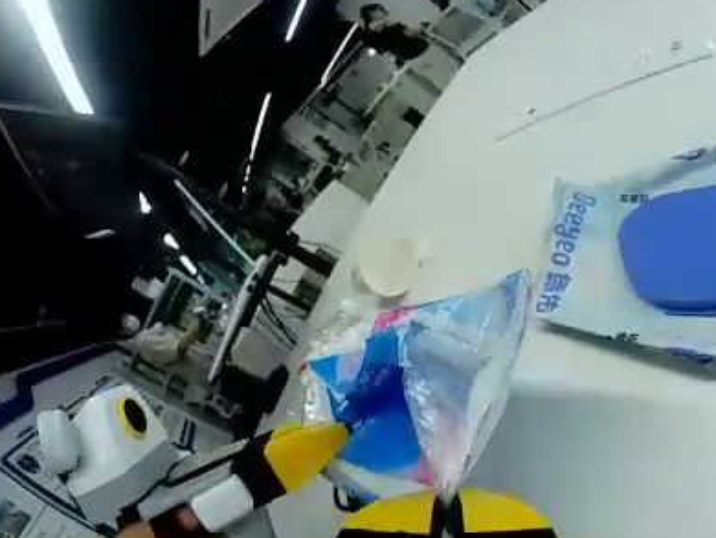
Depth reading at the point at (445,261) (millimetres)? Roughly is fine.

390 millimeters

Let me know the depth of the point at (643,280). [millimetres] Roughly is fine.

152 millimeters

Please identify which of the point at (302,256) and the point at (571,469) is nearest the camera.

The point at (571,469)

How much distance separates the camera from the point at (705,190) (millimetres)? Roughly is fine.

136 millimeters

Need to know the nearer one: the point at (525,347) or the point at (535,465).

The point at (535,465)

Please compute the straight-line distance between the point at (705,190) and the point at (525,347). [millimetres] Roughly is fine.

146 millimeters

